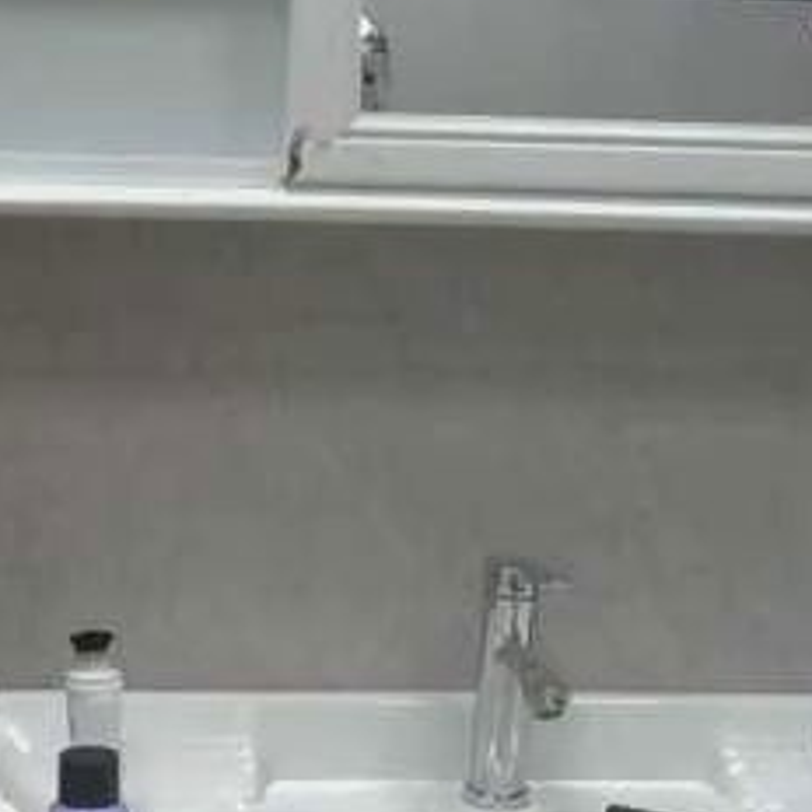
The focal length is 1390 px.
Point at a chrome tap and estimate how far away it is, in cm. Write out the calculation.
Position in the image: (516, 684)
Edges: (511, 806), (535, 562)
Apparent span = √((535 - 511)² + (806 - 562)²) = 245 px
Actual span ≈ 19.2 cm
Depth = focal length · actual span / apparent span = 1390 · 19.2 / 245 = 108.9 cm
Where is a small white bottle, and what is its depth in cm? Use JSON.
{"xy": [89, 684], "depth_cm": 94.3}
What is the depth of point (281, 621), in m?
1.114
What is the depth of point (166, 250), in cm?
106.8
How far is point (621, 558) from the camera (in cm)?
112.1
